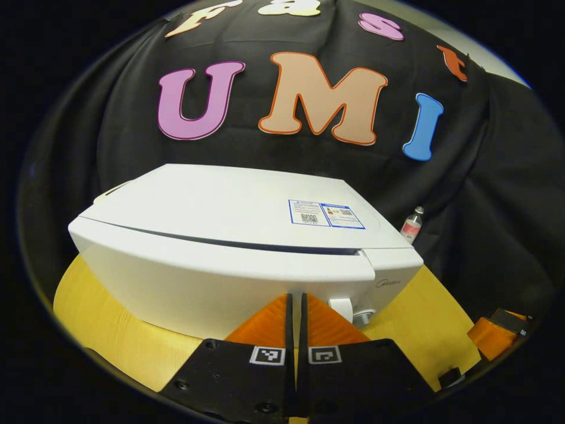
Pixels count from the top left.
Measured from the camera, the white microwave at [227, 235] is 14.7 cm away.
Measured from the camera, point [210, 148] is 50.7 cm away.
Measured from the camera, point [251, 184] is 26.4 cm away.
Measured from the camera, point [303, 244] is 15.1 cm away.
Measured from the camera, point [319, 246] is 15.1 cm away.
Measured from the camera, point [260, 214] is 18.7 cm away.
The distance from the camera to point [227, 303] is 13.9 cm.
